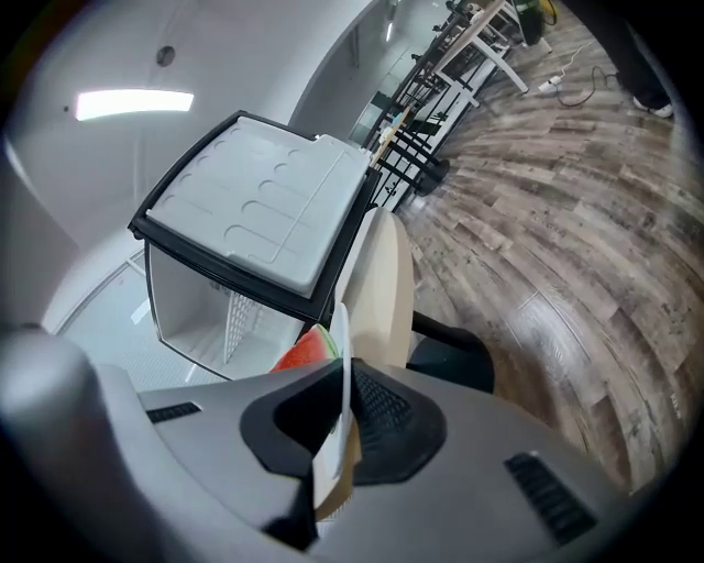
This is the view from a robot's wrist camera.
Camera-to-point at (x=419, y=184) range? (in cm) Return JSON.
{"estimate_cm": 204.7}
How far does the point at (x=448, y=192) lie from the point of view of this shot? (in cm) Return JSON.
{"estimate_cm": 137.6}
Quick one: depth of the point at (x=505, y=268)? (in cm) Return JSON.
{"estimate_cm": 67.5}
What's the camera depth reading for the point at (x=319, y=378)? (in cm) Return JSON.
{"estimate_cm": 7.7}
